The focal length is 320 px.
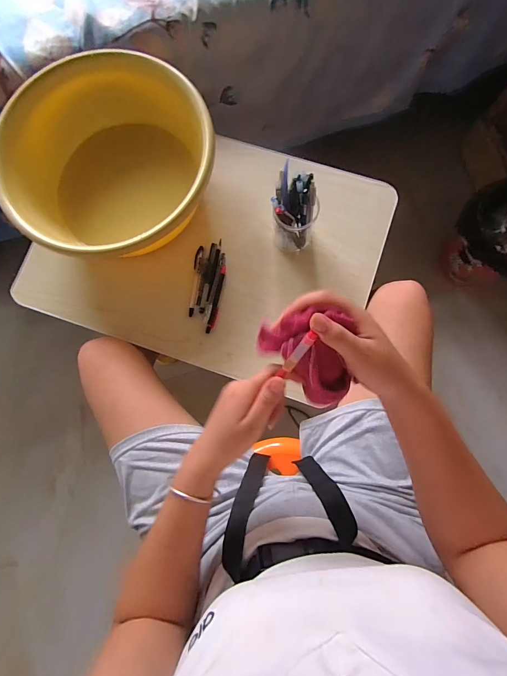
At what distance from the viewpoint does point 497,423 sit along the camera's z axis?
40.87 inches

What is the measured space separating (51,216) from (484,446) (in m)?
1.38

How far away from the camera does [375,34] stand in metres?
0.74

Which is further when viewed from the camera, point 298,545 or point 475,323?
point 475,323

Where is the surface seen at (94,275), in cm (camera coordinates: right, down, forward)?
(-32.9, -13.1, 65.2)

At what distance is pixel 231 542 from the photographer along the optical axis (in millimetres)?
389

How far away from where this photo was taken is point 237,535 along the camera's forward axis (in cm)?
39.3

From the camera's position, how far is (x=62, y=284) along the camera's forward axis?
0.65m

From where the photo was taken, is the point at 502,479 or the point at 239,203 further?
the point at 502,479

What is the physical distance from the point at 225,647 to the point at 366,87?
1.16m

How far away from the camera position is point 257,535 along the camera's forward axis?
1.251 feet

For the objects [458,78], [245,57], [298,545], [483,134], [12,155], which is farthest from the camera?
[483,134]

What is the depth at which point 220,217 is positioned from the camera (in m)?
0.65

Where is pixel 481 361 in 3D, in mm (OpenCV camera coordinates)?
(739, 74, 1030)

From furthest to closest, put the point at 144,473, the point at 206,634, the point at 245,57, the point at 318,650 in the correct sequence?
the point at 245,57 → the point at 144,473 → the point at 206,634 → the point at 318,650

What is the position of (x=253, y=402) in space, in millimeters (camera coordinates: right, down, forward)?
(0, 62, 312)

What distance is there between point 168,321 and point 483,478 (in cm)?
58.4

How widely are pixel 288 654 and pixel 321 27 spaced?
3.373ft

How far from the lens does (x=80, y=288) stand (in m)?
0.65

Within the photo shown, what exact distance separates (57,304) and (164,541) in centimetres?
52.2

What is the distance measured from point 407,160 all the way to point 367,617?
4.187 ft

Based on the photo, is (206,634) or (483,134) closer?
(206,634)

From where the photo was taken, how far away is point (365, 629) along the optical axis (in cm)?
21.9
